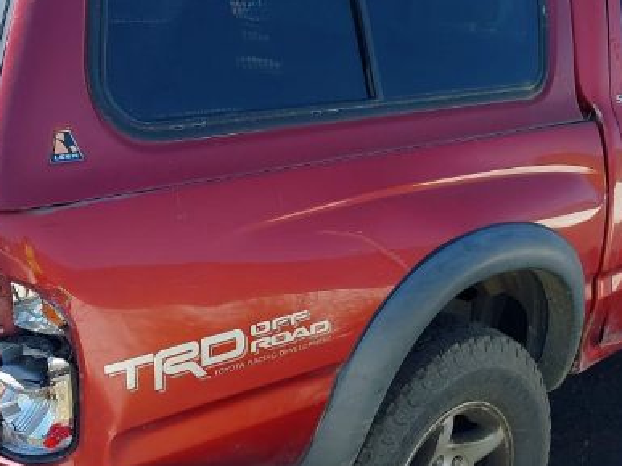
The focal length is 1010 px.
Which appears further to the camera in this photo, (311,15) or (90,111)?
(311,15)

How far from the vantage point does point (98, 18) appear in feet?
6.60

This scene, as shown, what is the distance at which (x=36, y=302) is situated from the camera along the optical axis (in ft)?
6.29

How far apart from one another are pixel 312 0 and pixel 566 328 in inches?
52.2

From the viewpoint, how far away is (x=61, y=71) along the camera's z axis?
1943mm

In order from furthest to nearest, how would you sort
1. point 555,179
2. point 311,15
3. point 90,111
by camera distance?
point 555,179 → point 311,15 → point 90,111

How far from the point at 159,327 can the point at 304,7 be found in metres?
0.87

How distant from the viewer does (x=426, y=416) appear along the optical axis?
2569mm

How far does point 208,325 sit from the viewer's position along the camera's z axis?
208 cm

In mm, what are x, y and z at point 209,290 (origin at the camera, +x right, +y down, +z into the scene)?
(-205, 114, 2069)

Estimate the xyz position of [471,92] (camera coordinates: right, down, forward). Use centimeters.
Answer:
(45, -39, 277)

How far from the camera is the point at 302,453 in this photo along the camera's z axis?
237cm

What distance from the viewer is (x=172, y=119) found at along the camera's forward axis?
6.90 ft

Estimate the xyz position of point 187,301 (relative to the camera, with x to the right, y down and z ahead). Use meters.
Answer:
(-0.25, 0.13, 2.04)

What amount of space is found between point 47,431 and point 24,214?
43cm

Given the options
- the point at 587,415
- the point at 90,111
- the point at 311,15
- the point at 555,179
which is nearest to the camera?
the point at 90,111

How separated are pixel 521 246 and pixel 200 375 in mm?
1010

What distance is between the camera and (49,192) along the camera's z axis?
6.24 feet

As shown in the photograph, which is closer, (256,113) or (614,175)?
(256,113)

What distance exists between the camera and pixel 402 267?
243 centimetres

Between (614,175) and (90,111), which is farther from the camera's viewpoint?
(614,175)

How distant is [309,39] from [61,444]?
107 centimetres

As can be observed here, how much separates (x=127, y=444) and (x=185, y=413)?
0.14m
